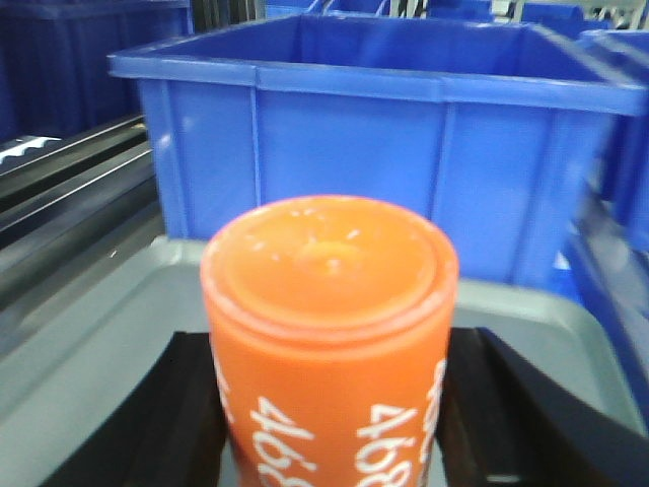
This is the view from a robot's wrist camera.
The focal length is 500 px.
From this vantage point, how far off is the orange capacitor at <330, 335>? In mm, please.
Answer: 75
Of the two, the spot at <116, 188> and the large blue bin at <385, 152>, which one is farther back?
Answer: spot at <116, 188>
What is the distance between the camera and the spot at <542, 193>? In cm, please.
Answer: 35.1
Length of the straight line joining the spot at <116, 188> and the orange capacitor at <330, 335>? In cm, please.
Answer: 50.2
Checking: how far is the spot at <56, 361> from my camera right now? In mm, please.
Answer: 316
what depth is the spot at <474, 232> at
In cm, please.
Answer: 37.7
